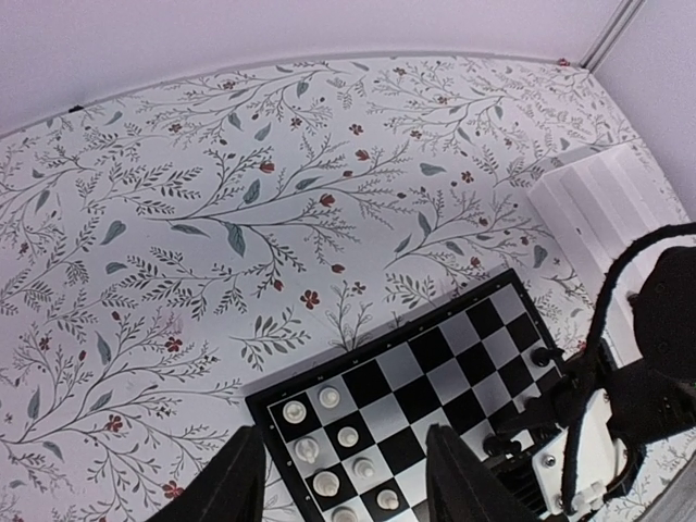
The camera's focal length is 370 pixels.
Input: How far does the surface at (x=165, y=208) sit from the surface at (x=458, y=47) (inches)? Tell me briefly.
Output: About 20.6 in apart.
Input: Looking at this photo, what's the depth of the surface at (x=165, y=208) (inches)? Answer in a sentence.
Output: The camera is 13.4 in from the surface at (x=165, y=208).
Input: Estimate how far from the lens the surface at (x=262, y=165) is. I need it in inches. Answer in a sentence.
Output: I'd say 14.8 in.
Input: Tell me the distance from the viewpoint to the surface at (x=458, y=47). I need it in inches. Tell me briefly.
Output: Maybe 21.4 in.
